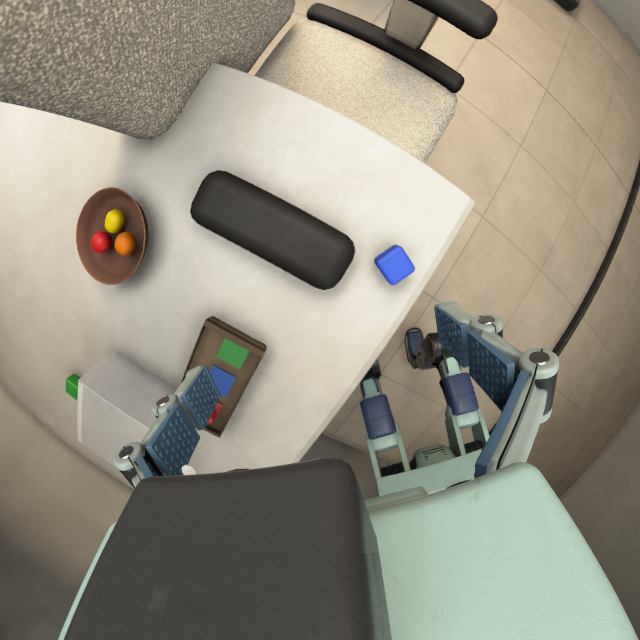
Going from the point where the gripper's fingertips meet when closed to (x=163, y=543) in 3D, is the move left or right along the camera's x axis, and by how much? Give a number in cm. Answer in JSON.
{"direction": "left", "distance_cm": 1.7}

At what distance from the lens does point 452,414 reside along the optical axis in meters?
0.79

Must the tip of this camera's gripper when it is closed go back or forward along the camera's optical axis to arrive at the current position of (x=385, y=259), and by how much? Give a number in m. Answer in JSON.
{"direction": "forward", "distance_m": 0.279}

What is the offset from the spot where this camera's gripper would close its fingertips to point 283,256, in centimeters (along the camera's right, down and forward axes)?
(-5.6, -11.6, 27.3)

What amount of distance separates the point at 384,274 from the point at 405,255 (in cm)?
4.5

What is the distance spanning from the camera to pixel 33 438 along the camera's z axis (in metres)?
0.61

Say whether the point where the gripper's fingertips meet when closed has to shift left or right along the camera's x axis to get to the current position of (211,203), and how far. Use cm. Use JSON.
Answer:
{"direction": "left", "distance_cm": 16.7}

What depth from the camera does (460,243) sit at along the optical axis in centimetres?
121.8

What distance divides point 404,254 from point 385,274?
44 mm

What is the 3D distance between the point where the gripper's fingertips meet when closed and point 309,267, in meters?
0.29

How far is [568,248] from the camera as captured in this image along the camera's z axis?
3.897 ft

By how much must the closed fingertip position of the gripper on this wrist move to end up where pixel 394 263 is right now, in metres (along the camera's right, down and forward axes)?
(0.115, -0.108, 0.280)

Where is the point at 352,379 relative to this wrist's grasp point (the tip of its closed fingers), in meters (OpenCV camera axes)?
(0.062, 0.094, 0.393)

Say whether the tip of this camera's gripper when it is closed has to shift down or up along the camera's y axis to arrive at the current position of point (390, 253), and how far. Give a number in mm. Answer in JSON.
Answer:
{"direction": "up", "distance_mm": 123}

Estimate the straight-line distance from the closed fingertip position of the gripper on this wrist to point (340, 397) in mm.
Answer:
431

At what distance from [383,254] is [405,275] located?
4.8 cm

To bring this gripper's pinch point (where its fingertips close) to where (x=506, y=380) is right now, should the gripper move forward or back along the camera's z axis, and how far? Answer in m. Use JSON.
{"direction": "back", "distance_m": 0.077}

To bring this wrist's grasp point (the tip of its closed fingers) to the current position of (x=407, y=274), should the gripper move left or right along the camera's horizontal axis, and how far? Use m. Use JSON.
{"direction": "right", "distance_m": 0.138}

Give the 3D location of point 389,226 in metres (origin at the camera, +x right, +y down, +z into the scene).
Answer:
(0.115, -0.155, 0.471)

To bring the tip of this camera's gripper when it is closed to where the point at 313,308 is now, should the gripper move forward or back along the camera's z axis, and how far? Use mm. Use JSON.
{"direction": "forward", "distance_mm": 349}
